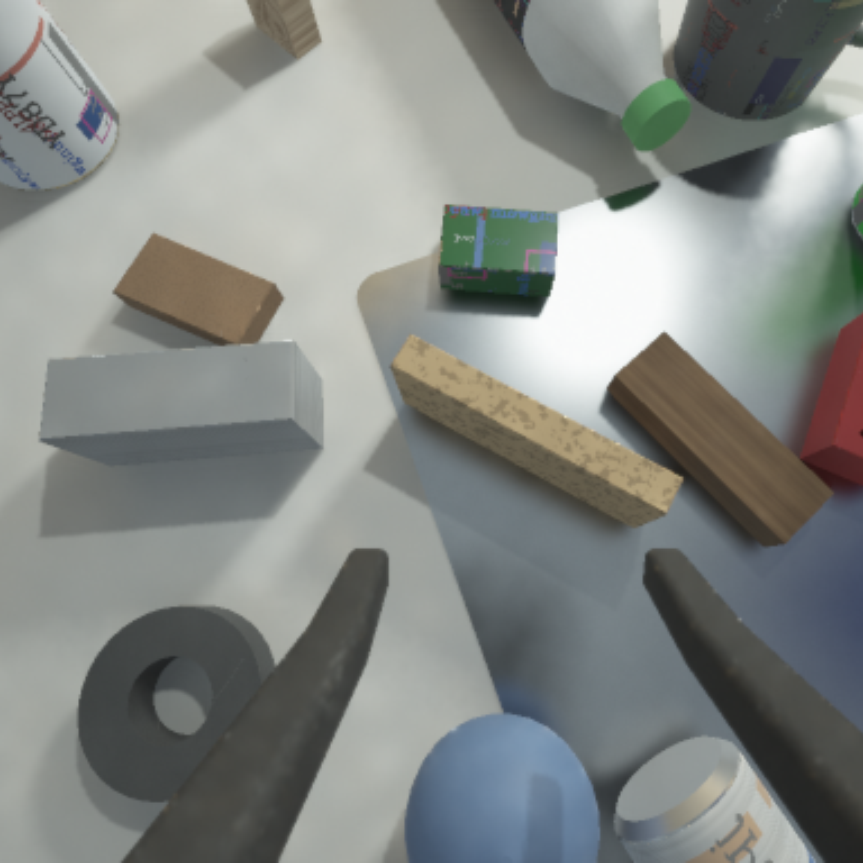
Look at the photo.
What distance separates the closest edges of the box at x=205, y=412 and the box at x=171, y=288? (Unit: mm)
about 14 millimeters
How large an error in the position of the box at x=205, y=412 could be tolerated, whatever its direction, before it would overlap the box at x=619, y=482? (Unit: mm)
about 38 millimeters
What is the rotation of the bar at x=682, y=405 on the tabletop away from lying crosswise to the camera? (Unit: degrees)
about 50 deg
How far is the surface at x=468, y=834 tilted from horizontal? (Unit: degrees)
about 23 deg
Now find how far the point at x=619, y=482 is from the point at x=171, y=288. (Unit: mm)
about 222 millimeters
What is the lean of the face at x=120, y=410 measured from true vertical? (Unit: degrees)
about 90 deg
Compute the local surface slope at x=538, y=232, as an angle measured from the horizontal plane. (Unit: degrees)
about 0 deg
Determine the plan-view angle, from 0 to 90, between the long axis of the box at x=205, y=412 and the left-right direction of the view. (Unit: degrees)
about 4 deg
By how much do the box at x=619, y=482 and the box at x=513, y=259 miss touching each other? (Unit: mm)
about 47 millimeters
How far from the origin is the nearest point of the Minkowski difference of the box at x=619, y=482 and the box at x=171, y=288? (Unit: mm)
about 78 millimeters
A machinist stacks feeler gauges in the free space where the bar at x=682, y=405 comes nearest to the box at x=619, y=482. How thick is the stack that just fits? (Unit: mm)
about 22 millimeters
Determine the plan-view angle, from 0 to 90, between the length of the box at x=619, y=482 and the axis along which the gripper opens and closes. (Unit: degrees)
about 29 deg
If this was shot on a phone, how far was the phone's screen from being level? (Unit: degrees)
about 16 deg
